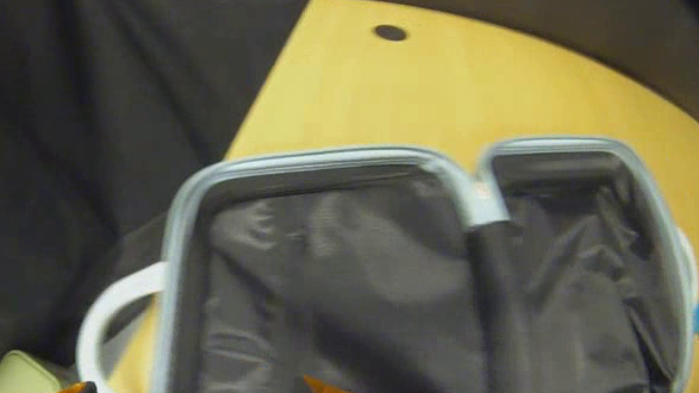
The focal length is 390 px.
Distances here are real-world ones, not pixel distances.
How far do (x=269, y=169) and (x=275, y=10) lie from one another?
1.676 ft

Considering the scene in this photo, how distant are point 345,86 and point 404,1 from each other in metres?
0.294

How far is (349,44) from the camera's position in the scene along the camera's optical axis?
1.685 ft

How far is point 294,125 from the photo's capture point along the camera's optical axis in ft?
1.343

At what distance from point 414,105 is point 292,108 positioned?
0.144 meters

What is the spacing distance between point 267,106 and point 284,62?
10.4 centimetres

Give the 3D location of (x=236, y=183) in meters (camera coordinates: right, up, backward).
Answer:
(-0.088, 0.012, -0.289)

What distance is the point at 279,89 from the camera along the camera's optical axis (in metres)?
0.447

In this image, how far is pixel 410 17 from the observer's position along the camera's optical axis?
1.881 feet

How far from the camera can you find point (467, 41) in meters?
0.537

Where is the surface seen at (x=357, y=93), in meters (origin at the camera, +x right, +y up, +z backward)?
(0.017, 0.137, -0.445)

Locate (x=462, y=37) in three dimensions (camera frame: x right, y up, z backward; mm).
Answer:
(205, 276, -544)

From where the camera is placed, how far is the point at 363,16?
1.874ft

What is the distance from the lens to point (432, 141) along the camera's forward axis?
0.403m

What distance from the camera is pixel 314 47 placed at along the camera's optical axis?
1.670ft

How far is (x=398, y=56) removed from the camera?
1.634ft

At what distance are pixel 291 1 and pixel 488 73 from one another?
14.94 inches
